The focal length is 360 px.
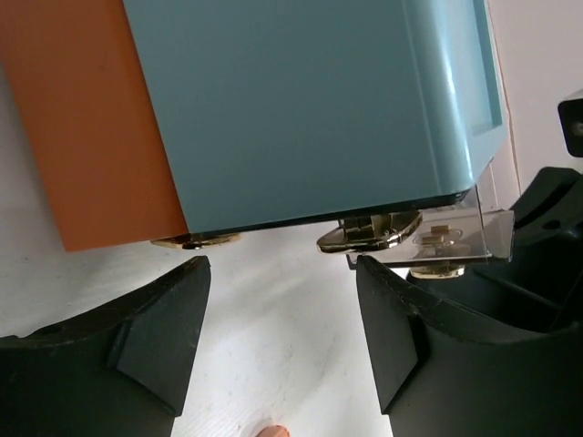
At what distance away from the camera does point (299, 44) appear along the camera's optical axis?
6.6 cm

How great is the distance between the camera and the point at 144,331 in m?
0.087

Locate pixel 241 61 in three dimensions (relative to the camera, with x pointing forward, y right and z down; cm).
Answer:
(7.4, -1.1, -3.4)

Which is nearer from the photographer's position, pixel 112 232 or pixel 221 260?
pixel 112 232

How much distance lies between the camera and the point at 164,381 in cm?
10.0

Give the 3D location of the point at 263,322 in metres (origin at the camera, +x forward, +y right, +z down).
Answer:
(0.234, -0.020, 0.065)

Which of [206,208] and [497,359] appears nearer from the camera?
[497,359]

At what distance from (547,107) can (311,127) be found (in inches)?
19.54

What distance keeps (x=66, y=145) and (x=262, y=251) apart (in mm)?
144

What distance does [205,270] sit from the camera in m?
0.147

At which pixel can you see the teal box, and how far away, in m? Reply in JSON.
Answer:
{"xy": [301, 109], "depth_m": 0.070}

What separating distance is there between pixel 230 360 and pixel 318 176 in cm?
16.6

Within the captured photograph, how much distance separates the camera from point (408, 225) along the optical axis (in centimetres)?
10.8

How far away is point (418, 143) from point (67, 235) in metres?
0.129

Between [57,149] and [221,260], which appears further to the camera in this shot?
[221,260]

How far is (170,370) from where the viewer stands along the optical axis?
0.344 feet

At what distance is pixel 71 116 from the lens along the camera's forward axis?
0.110m

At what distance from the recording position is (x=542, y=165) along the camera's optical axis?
451 mm
